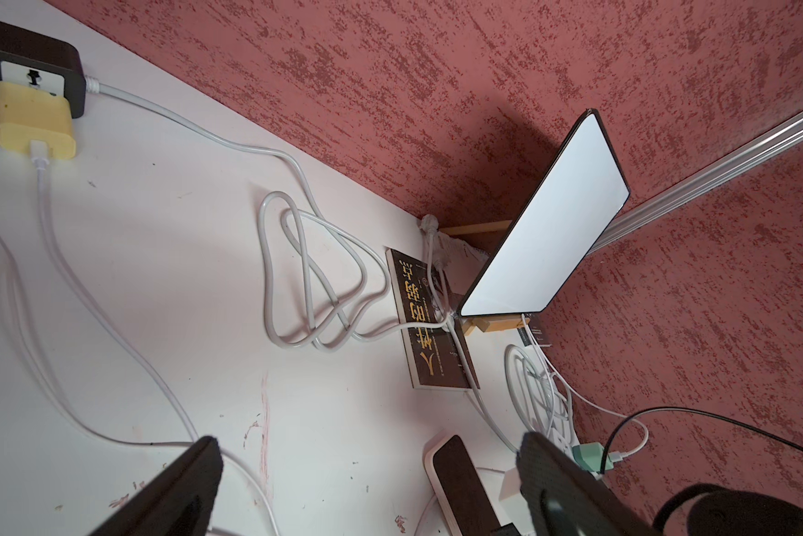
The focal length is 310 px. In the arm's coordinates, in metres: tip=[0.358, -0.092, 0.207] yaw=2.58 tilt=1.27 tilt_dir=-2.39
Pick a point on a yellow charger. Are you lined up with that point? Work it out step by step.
Yellow charger: pixel (32, 113)
Where the gripper would land if lowered vertically: (186, 508)
Offset right in the image ≈ -0.200 m
Offset up in the image ≈ 0.218 m
Image right, in the arm's axes = (cos(yaw), sin(yaw)) = (cos(2.58), sin(2.58)) = (-0.846, 0.533)
Image up, in the arm's axes = (-sin(yaw), cos(yaw)) = (-0.533, -0.846)
Move = offset right × image right + offset up × image up = -0.200 × (-0.846, 0.533) + 0.218 × (-0.533, -0.846) = (0.053, -0.291) m
Goal = tip + move = (0.358, -0.092) + (0.053, -0.291) = (0.411, -0.383) m
Length of the move = √(0.053² + (-0.291)²) = 0.296 m
Lined up (within 0.02 m)? 0.296 ≥ 0.02, so no
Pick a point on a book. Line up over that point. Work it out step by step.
Book: pixel (430, 347)
Where the gripper would land if lowered vertically: (186, 508)
Offset right in the image ≈ 0.257 m
Offset up in the image ≈ 0.194 m
Image right, in the arm's axes = (cos(yaw), sin(yaw)) = (cos(2.58), sin(2.58)) = (-0.846, 0.533)
Image up, in the arm's axes = (-sin(yaw), cos(yaw)) = (-0.533, -0.846)
Move = offset right × image right + offset up × image up = 0.257 × (-0.846, 0.533) + 0.194 × (-0.533, -0.846) = (-0.321, -0.027) m
Goal = tip + move = (0.358, -0.092) + (-0.321, -0.027) = (0.037, -0.119) m
Length of the move = √((-0.321)² + (-0.027)²) = 0.322 m
Lined up before the move (within 0.02 m)? 0.322 ≥ 0.02, so no
